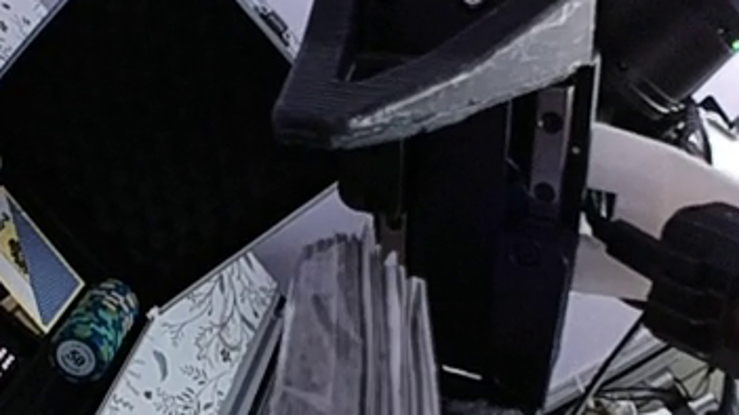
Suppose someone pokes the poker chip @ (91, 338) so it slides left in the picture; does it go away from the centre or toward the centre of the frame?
away from the centre
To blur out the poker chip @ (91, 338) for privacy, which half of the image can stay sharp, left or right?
right
